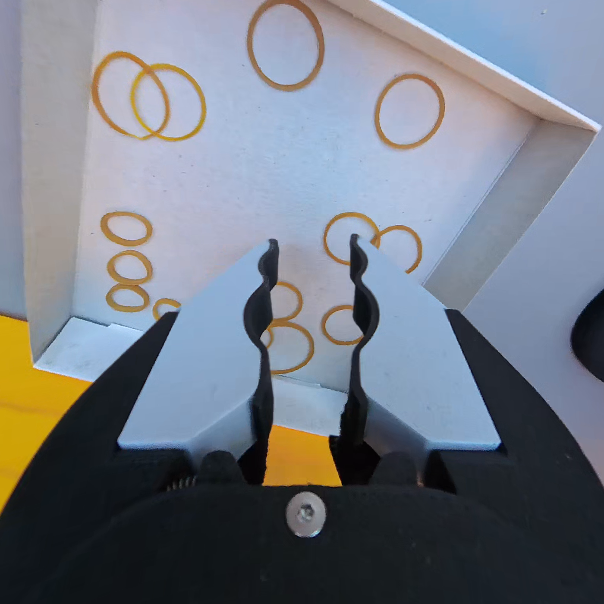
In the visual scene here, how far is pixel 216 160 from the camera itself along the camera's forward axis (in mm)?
144

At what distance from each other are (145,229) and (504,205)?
16.0 centimetres

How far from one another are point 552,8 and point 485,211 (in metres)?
0.074

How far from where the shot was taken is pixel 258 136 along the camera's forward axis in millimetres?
138

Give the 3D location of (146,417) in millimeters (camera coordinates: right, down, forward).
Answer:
(-30, 22, 71)

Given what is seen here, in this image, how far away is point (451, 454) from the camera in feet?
0.207

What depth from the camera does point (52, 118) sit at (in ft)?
0.385

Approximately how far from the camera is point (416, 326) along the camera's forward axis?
0.290 ft

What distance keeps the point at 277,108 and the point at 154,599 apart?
14.1cm

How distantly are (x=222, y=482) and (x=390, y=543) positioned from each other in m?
0.027

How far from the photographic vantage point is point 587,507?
55 millimetres

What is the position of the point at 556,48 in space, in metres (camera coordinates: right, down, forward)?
(0.095, -0.095, 0.117)

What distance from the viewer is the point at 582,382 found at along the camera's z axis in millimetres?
225

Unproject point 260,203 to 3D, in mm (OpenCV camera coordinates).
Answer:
(-18, -46, 155)

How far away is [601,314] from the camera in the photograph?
181 millimetres

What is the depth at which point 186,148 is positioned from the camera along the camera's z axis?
141mm
